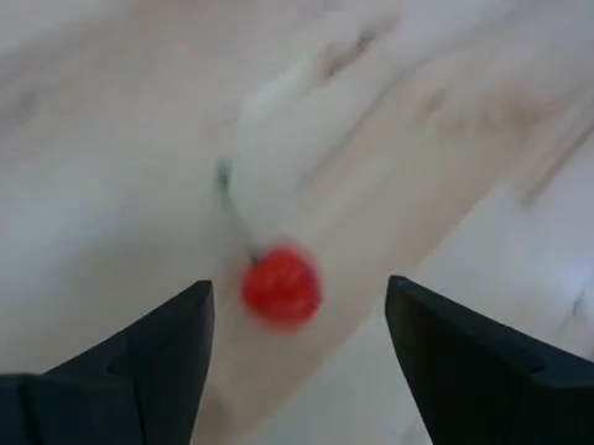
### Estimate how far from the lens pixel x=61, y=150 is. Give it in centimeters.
Approximately 10.5 centimeters

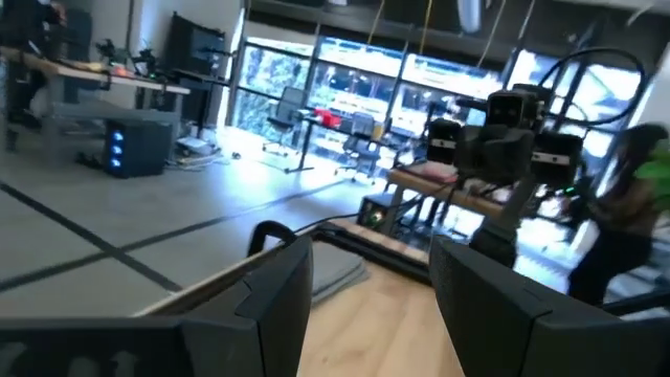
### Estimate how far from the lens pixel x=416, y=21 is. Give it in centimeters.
Approximately 454.7 centimeters

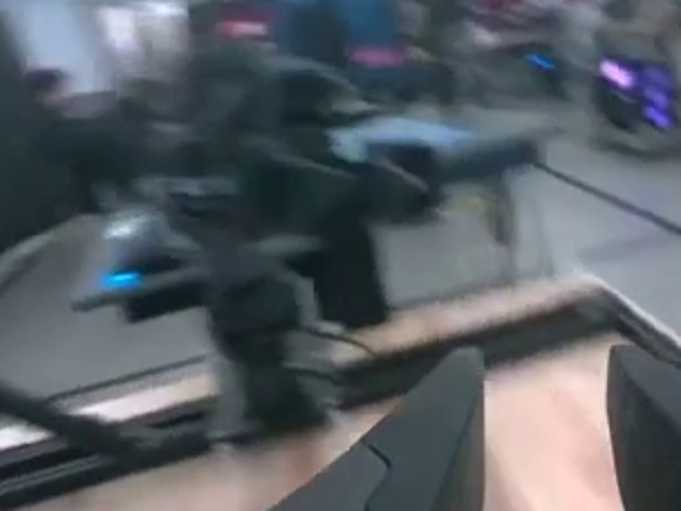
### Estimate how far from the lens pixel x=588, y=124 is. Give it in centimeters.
Approximately 500.6 centimeters

